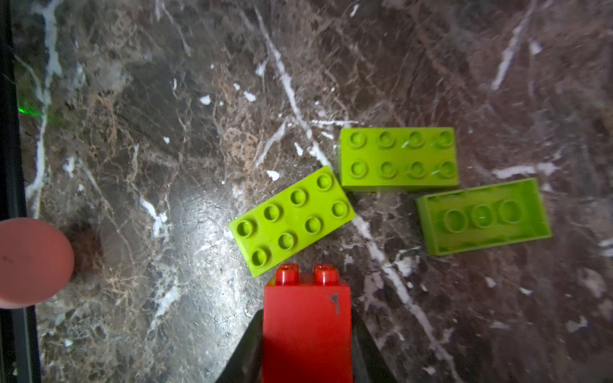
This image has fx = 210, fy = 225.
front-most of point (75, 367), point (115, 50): point (75, 367)
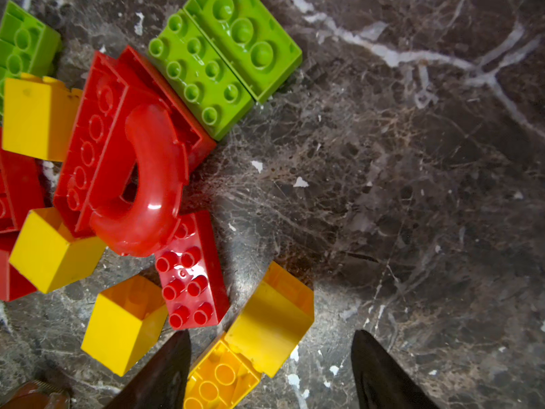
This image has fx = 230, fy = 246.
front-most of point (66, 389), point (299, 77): point (299, 77)
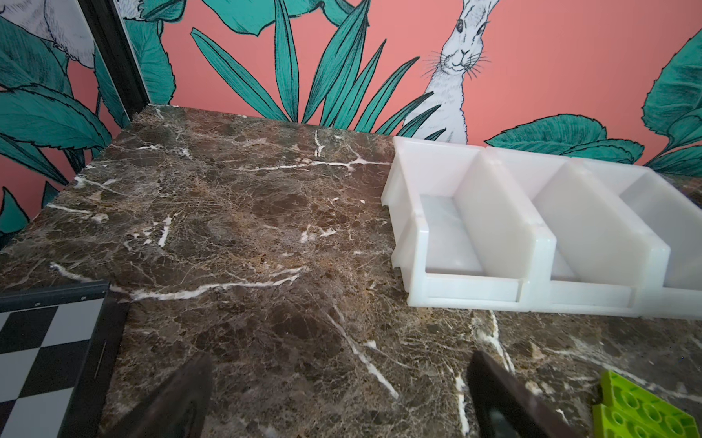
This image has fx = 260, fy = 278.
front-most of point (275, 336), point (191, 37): point (275, 336)
